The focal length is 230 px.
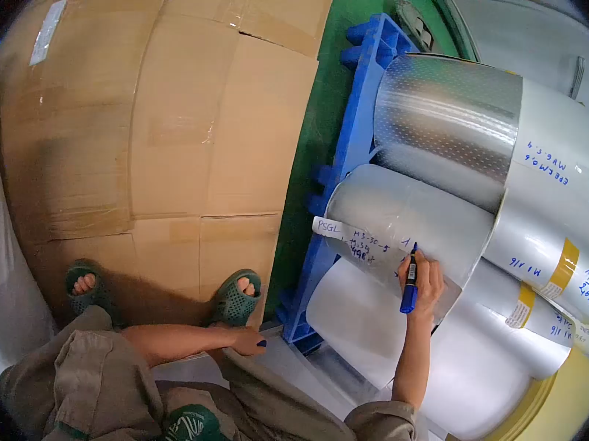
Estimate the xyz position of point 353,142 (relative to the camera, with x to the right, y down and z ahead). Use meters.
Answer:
(0.143, -0.190, 0.514)

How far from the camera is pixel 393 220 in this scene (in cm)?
41.4

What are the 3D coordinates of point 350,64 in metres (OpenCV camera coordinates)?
(0.162, -0.458, 0.535)

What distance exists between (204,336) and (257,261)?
20.9 cm

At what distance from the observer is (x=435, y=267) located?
0.993ft

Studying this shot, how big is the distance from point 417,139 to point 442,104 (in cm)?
10.5

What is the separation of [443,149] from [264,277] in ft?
1.639

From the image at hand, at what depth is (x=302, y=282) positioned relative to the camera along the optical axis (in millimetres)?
656

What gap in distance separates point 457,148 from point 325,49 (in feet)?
1.456

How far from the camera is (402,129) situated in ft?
1.511

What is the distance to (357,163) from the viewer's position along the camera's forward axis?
546mm

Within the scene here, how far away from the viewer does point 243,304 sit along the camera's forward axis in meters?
0.462

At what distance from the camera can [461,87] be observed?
31.4 cm

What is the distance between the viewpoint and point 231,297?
44.9 cm

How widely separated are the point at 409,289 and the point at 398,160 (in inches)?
13.53

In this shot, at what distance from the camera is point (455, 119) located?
34.2 centimetres

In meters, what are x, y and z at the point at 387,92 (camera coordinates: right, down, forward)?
(0.225, -0.315, 0.458)
